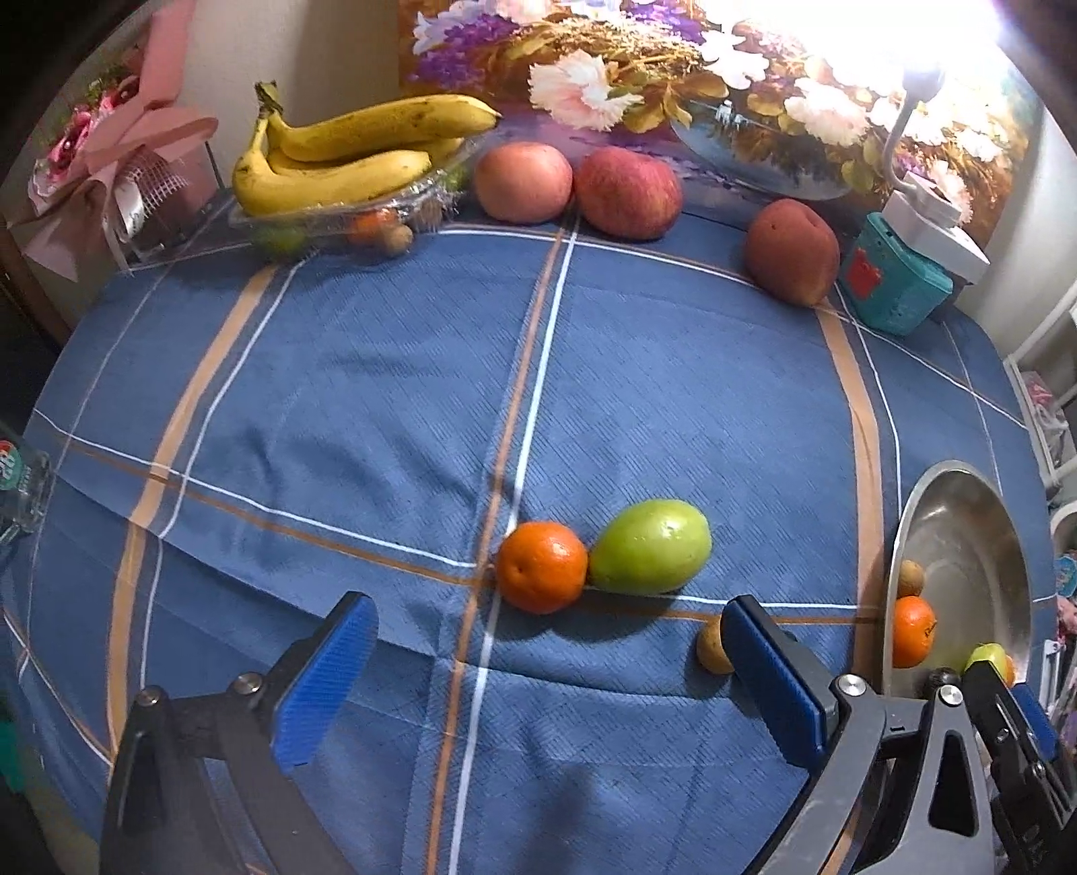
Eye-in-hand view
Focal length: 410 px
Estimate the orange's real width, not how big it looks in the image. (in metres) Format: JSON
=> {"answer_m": 0.036}
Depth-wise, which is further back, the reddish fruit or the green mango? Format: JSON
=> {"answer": "reddish fruit"}
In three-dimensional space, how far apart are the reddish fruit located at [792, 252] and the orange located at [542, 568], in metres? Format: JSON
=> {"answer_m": 0.258}
